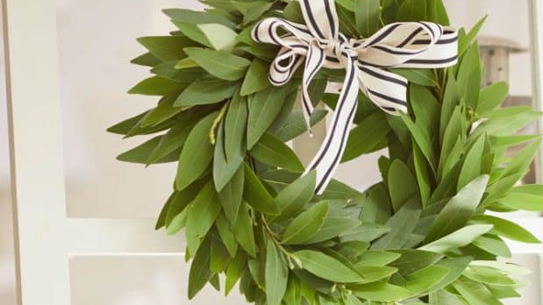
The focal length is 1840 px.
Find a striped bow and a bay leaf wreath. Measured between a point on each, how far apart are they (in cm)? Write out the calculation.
Striped bow: pixel (348, 58), depth ~ 139.6 cm
Bay leaf wreath: pixel (328, 223), depth ~ 137.7 cm
Offset across the image ~ 12.6 cm
Depth offset = 139.6 - 137.7 = 1.9 cm
Total distance = sqrt(offset across the image**2 + depth offset**2) = sqrt(12.6**2 + 1.9**2) = 12.7 cm
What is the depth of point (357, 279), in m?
1.368
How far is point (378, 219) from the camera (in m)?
1.432
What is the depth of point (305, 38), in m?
1.387
